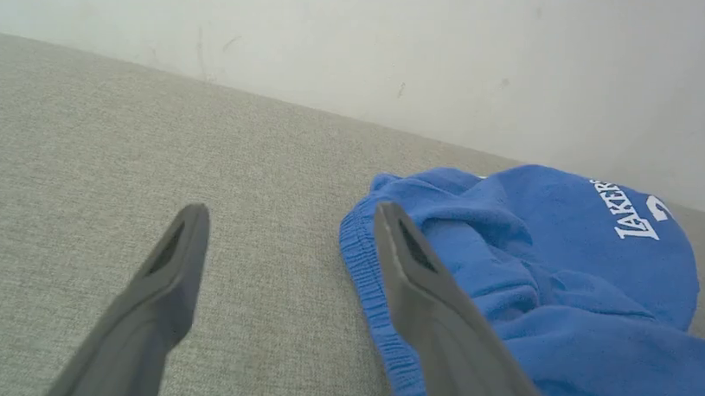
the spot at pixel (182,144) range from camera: 11 inches.
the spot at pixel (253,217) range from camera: 10 inches.
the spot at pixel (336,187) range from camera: 12 inches.
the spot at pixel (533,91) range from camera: 23 inches.
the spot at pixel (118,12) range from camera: 19 inches.
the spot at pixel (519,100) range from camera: 23 inches.
